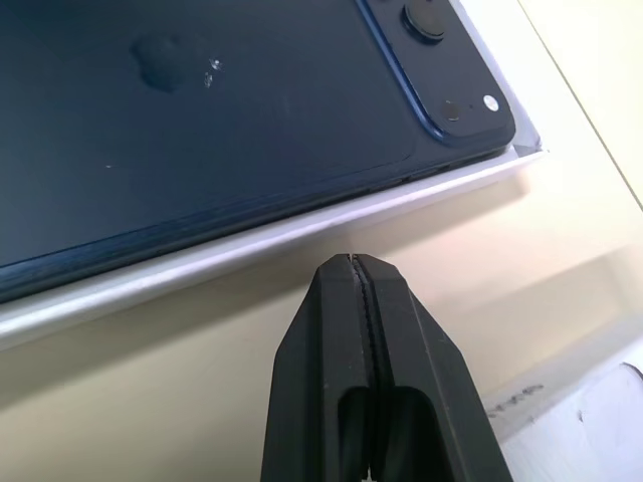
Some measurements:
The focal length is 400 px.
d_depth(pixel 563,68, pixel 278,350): 5 inches
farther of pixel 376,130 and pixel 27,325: pixel 376,130
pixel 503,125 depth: 5 inches
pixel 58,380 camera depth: 3 inches
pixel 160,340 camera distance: 4 inches
